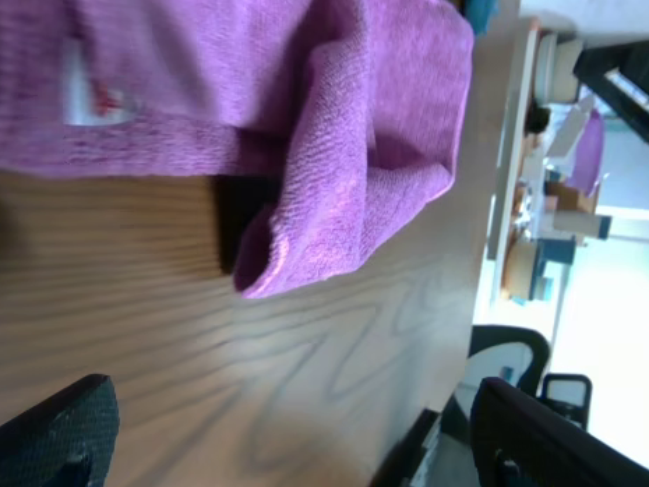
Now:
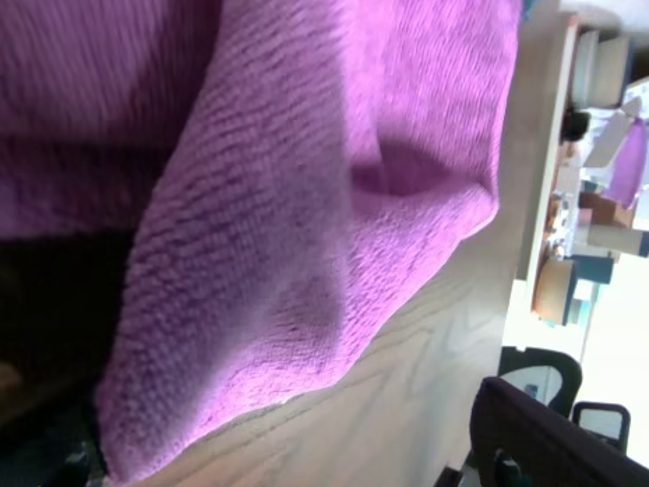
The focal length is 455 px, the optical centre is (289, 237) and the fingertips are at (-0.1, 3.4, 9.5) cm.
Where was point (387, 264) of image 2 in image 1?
[382, 202]
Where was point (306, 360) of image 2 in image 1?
[342, 244]
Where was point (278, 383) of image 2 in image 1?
[325, 261]
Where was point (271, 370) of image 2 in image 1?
[323, 250]
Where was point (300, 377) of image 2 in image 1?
[337, 257]
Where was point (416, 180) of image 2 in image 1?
[399, 159]
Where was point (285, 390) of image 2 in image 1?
[328, 267]
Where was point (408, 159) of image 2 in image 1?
[394, 145]
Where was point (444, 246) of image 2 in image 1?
[417, 199]
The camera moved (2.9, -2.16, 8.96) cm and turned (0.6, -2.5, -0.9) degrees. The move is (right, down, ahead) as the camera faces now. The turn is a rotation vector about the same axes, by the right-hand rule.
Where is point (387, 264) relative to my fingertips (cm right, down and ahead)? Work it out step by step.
Match in image 1: (382, 202)
Lens distortion: small
Corrected for the turn = (382, 202) rotated by (-0.6, 2.5, 0.9) degrees = (403, 208)
Shift in y = 208 - 264 = -56 px
Pixels from centre = 208 - 237 = -29 px
Depth = (focal length × move down - pixels from centre × move ahead) / shift = (455 × (-2.16) - (-29) × 8.96) / (-56) = (-982.8 - (-259.84)) / (-56) = -722.96 / (-56) = 12.9 cm
Right of the camera = (x - centre x) × depth / focal length = (387 - 289) × 12.9 / 455 = 2.8 cm
Down from the camera = (y - centre y) × depth / focal length = (264 - 237) × 12.9 / 455 = 0.8 cm
Offset = (right, down, depth) - fingertips = (2.8, 0.8, 12.9) - (-0.1, 3.4, 9.5) = (2.9, -2.6, 3.4) cm
Between the fingers? no
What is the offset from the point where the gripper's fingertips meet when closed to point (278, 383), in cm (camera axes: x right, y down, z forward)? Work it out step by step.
Match in image 1: (325, 261)
Lens distortion: small
Corrected for the turn = (325, 261) rotated by (-0.6, 2.5, 0.9) degrees = (345, 267)
Shift in y = 267 - 383 = -116 px
Pixels from centre = 267 - 237 = 30 px
Depth = (focal length × move down - pixels from centre × move ahead) / shift = (455 × (-2.16) - 30 × 8.96) / (-116) = (-982.8 - 268.8) / (-116) = -1251.6 / (-116) = 10.8 cm
Right of the camera = (x - centre x) × depth / focal length = (278 - 289) × 10.8 / 455 = -0.3 cm
Down from the camera = (y - centre y) × depth / focal length = (383 - 237) × 10.8 / 455 = 3.5 cm
Offset = (right, down, depth) - fingertips = (-0.3, 3.5, 10.8) - (-0.1, 3.4, 9.5) = (-0.2, 0.1, 1.3) cm
Between the fingers? maybe
